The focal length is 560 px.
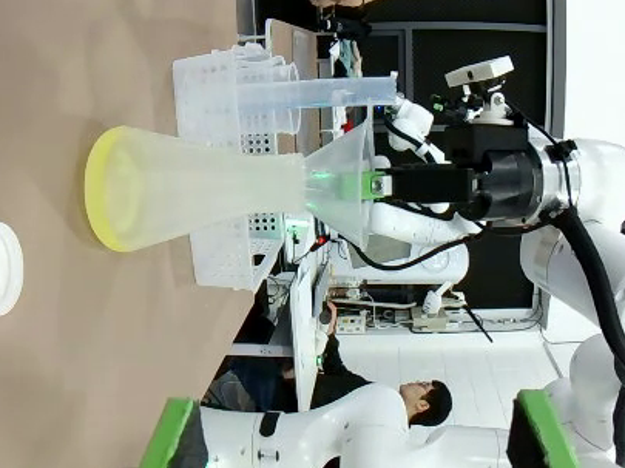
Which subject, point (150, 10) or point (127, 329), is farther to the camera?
point (150, 10)

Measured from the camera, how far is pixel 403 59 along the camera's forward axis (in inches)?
166.31

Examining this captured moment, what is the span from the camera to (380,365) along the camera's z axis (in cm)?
448.6

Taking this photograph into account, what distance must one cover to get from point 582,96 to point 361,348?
2788mm

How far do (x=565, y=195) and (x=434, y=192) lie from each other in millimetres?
140

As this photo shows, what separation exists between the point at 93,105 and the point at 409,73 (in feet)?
13.507

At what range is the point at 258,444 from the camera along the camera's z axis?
82.7 cm

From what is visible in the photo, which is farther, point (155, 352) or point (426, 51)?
point (426, 51)

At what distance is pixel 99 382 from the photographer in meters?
0.418

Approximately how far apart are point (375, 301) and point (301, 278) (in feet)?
9.869

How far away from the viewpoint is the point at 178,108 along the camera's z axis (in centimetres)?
60.4

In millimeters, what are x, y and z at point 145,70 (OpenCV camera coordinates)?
(-165, -160, 519)

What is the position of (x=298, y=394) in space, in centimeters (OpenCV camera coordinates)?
(-5.9, 61.8, 209.8)

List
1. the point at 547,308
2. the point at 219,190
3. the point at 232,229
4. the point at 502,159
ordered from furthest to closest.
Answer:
1. the point at 547,308
2. the point at 232,229
3. the point at 502,159
4. the point at 219,190

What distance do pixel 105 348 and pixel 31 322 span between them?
0.109 metres

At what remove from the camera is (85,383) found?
0.398 meters

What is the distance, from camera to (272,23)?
5.475 ft

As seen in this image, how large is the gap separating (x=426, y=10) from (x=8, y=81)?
4233 millimetres

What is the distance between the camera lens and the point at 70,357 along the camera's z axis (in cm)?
37.8

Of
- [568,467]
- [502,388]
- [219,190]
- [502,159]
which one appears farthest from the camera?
[502,388]

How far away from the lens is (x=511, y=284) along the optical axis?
482.0 cm

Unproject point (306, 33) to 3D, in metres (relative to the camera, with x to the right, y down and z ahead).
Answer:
(-0.036, -0.869, 2.321)

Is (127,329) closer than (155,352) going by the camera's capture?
Yes
